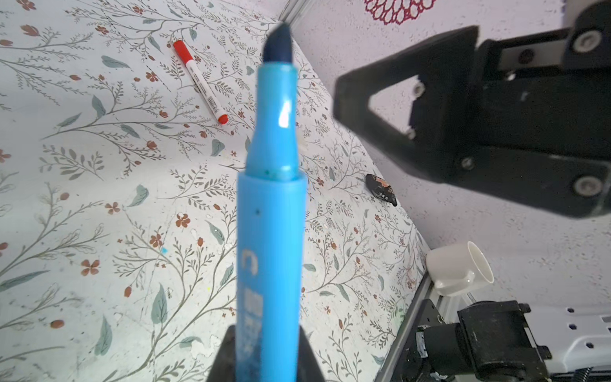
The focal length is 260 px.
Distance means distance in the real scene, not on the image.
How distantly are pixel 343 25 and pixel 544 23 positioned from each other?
0.40m

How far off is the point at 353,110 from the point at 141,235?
0.23m

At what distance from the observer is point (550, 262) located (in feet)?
2.02

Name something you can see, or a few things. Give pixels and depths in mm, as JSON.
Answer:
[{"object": "blue pen", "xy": [270, 241], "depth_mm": 53}]

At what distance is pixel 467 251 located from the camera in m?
0.57

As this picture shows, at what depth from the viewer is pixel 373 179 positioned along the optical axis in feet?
2.00

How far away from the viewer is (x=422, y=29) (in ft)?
2.11

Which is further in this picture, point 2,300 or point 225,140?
point 225,140

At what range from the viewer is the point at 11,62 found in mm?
219

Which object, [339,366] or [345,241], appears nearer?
[339,366]

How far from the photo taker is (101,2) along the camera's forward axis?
330mm

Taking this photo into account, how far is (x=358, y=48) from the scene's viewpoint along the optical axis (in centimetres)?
72.5

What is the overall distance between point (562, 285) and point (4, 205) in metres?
0.88

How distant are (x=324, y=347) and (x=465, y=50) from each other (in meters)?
0.32

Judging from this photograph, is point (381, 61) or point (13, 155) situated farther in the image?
point (13, 155)

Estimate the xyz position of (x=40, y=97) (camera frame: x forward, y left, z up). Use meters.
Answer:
(0.224, 0.262, 0.087)

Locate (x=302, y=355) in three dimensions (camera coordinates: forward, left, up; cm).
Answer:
(7.8, 0.1, -4.5)

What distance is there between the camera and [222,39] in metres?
0.50
